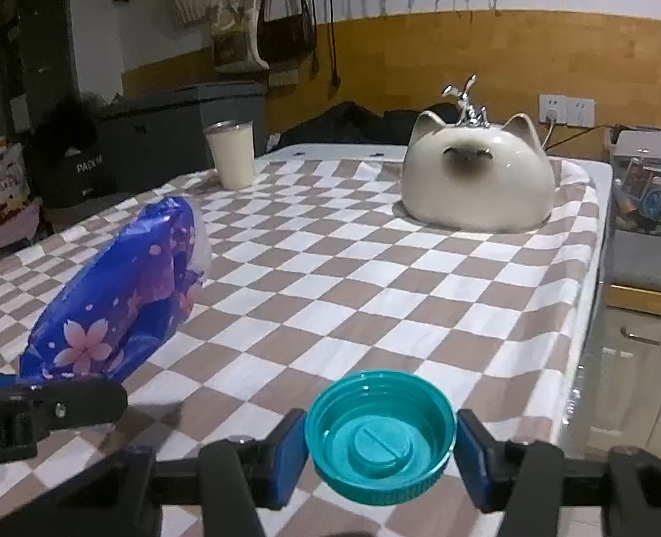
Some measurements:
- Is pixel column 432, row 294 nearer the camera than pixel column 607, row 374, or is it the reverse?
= pixel column 432, row 294
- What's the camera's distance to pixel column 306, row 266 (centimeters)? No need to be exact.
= 45
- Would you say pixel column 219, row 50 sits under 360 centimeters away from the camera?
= yes
